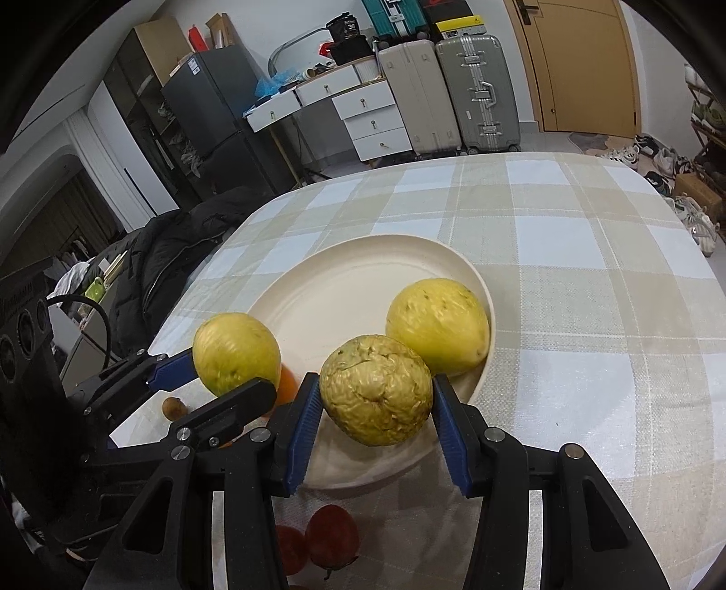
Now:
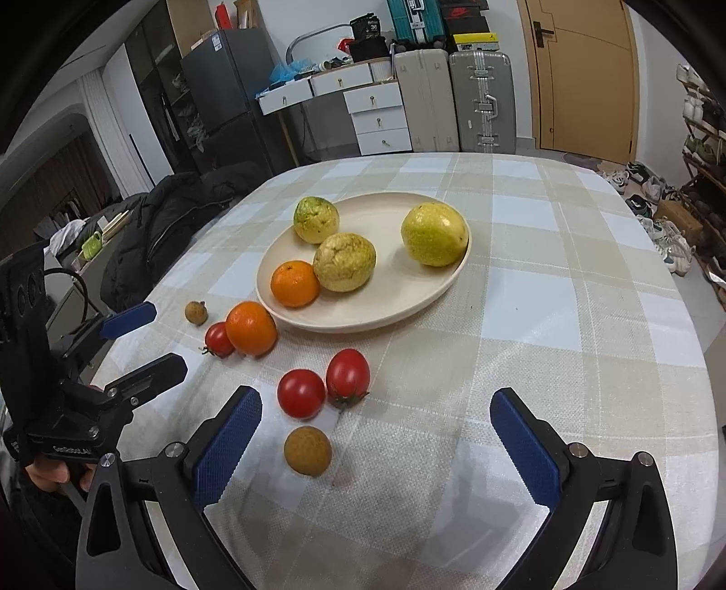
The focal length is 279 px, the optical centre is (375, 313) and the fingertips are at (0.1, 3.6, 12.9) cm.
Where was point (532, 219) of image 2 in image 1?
[569, 253]
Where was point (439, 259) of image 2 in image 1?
[455, 370]
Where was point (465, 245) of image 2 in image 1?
[485, 349]
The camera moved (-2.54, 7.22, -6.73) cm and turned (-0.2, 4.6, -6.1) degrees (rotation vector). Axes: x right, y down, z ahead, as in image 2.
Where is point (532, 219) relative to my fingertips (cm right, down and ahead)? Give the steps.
Same point in image 1: (569, 253)
Lens distortion: too large to triangulate
Depth ≈ 26.8 cm
Right of the camera ≈ 17.8 cm
Down from the camera ≈ -10.7 cm
Offset = (right, down, depth) - fingertips = (17.8, -10.7, 26.8) - (0.1, 3.6, 12.9) = (17.7, -14.3, 13.9) cm
Between the fingers? no
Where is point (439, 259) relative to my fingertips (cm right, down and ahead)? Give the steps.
Same point in image 1: (455, 370)
Lens distortion: small
Without the rotation = (455, 370) rotated by (0.2, -4.6, 6.1) degrees = (425, 375)
Parallax in y = 375 - 259 = 116 px
Pixels from centre = 375 - 313 = 62 px
Depth = (focal length × move down - pixels from centre × move ahead) / parallax = (279 × 7.22 - 62 × (-6.73)) / 116 = (2014.38 - (-417.26)) / 116 = 2431.64 / 116 = 21.0 cm
Right of the camera ≈ 5.0 cm
Down from the camera ≈ -4.2 cm
Offset = (right, down, depth) - fingertips = (5.0, -4.2, 21.0) - (0.1, 3.6, 12.9) = (4.9, -7.8, 8.1) cm
Between the fingers? no
